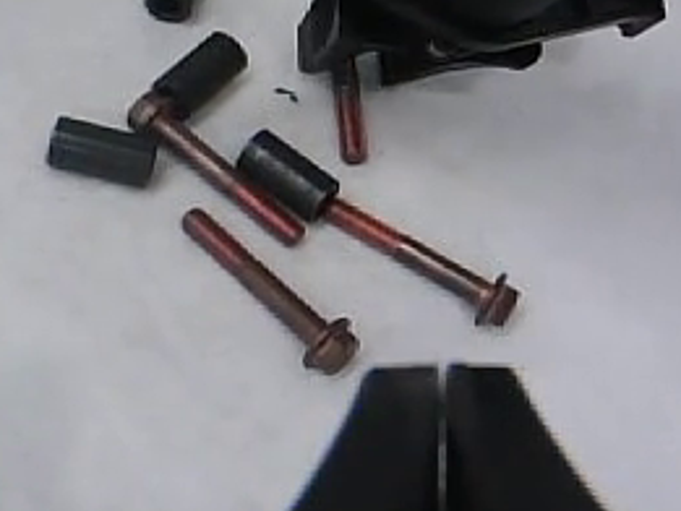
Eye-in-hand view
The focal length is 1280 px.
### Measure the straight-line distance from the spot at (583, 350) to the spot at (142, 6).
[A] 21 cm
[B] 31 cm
A

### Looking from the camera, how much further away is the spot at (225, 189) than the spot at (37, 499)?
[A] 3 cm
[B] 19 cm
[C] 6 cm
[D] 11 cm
C

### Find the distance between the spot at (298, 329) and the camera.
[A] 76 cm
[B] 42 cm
B

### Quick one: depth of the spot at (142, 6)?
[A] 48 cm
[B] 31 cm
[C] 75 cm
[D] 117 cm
A

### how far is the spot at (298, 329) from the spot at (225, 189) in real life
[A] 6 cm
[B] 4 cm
A

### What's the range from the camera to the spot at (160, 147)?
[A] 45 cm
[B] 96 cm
A

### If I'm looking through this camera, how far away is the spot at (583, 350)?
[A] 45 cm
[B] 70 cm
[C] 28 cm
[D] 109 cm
A

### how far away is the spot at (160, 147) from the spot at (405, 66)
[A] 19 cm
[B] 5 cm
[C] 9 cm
C

